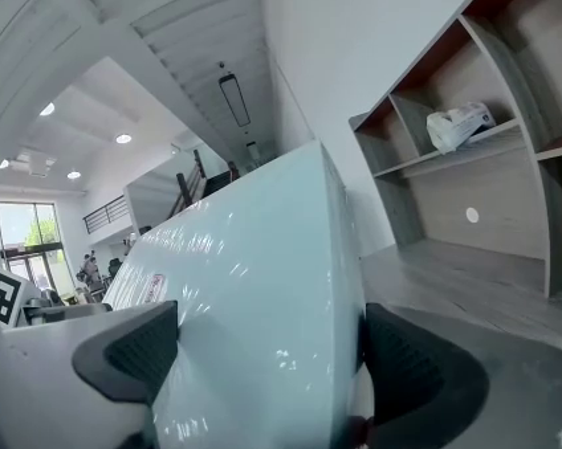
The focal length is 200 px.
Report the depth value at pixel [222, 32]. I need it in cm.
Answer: 140.7 cm.
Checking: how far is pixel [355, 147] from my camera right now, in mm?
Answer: 1117 mm.
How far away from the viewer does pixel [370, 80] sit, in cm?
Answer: 69.9 cm.
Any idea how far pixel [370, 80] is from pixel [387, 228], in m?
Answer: 0.823 m.
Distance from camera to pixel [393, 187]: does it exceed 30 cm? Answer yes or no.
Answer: Yes.
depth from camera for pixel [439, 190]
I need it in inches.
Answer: 24.1 in.
